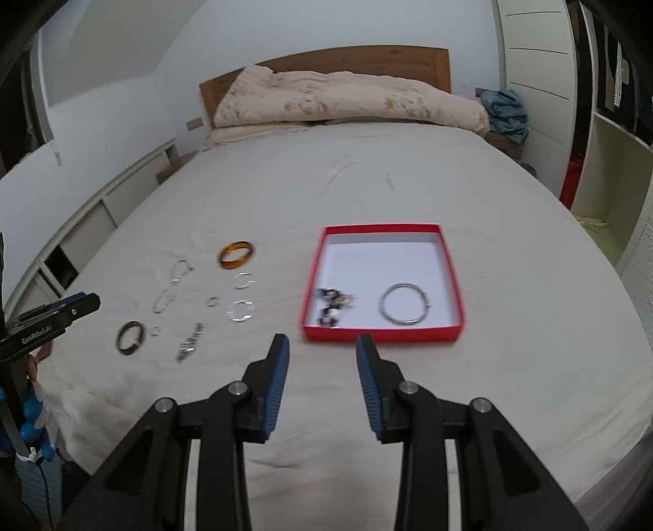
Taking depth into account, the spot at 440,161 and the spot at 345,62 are 46.5in apart.
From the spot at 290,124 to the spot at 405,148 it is 30.1in.
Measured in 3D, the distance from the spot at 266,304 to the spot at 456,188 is 21.4in.
